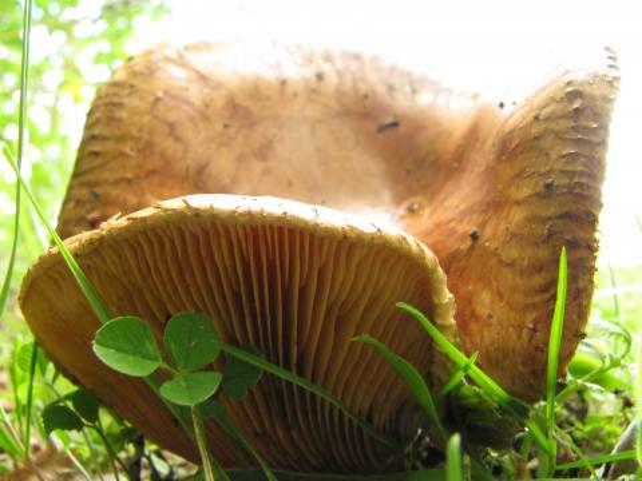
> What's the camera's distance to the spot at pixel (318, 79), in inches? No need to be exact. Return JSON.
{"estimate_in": 9}
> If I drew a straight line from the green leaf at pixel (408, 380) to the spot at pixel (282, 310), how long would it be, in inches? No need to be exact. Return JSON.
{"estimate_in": 1}
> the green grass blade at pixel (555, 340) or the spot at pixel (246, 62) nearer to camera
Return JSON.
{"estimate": "green grass blade at pixel (555, 340)"}
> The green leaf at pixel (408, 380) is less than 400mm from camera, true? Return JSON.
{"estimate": true}
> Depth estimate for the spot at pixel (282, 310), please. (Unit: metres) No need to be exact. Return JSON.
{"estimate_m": 0.16}
